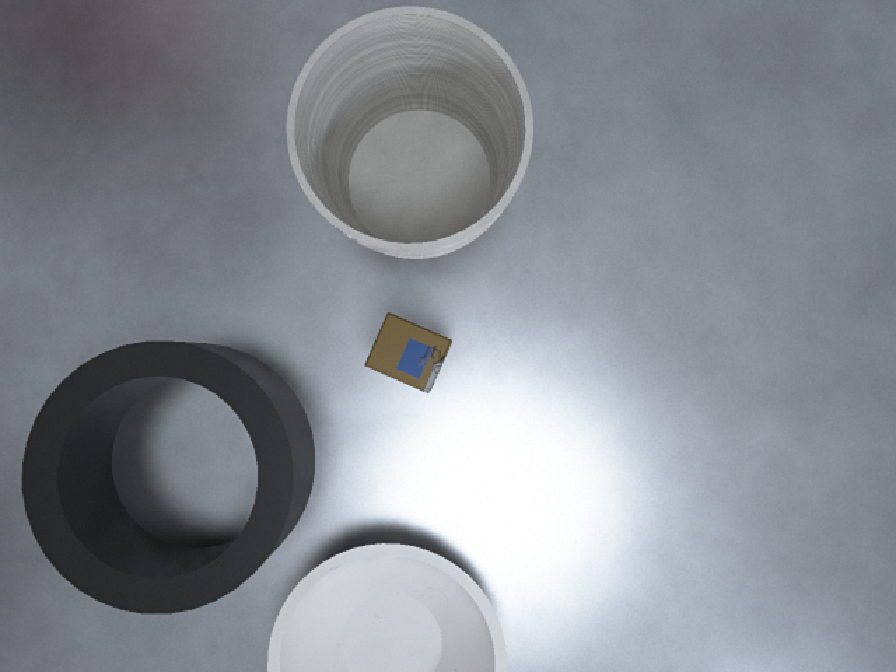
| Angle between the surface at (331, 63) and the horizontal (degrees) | 88 degrees |
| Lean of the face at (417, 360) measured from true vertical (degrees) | 90 degrees |
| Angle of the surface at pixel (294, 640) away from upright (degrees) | 38 degrees |
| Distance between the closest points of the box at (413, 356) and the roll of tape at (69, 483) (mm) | 38 millimetres |
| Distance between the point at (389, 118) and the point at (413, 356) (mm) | 116 millimetres |
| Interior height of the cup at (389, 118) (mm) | 79 millimetres |
